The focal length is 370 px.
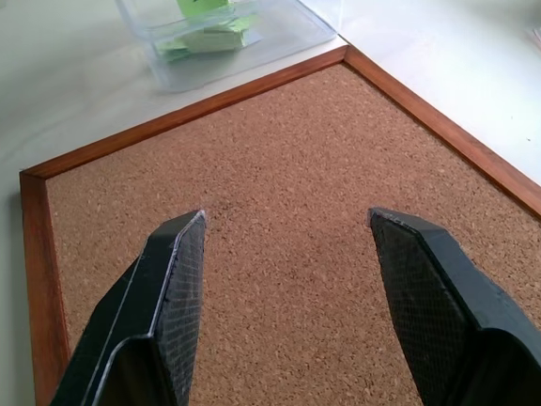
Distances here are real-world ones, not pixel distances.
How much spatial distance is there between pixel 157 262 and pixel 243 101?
24.8 cm

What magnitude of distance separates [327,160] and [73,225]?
0.578 feet

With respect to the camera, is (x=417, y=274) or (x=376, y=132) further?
(x=376, y=132)

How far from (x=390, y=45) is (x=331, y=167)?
0.146m

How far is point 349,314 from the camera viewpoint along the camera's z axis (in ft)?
0.627

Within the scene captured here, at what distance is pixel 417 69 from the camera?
0.297 meters

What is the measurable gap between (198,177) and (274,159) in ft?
0.180

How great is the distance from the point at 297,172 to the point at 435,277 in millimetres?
187

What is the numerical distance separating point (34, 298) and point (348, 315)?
0.581 ft

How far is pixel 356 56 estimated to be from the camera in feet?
1.028

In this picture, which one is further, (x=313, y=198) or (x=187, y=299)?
(x=313, y=198)

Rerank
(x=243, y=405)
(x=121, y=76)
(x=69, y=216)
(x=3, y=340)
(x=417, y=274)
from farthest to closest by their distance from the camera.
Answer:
(x=121, y=76), (x=69, y=216), (x=3, y=340), (x=243, y=405), (x=417, y=274)

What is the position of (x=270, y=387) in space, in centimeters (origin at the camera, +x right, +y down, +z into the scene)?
(0.0, 8.6, 17.3)

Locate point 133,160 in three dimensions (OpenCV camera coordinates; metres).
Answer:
(-0.103, -0.032, 0.273)

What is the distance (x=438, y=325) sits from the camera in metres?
0.069

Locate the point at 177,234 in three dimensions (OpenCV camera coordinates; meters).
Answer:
(-0.020, 0.007, 0.078)

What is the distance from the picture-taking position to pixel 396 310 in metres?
0.090

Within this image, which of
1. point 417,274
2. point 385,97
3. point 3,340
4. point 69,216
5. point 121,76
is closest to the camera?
point 417,274

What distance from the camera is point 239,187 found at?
249 mm

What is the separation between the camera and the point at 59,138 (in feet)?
0.995

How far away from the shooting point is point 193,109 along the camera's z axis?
0.295 metres

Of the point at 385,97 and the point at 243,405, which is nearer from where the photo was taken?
the point at 243,405

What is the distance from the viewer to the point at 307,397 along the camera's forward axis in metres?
0.170
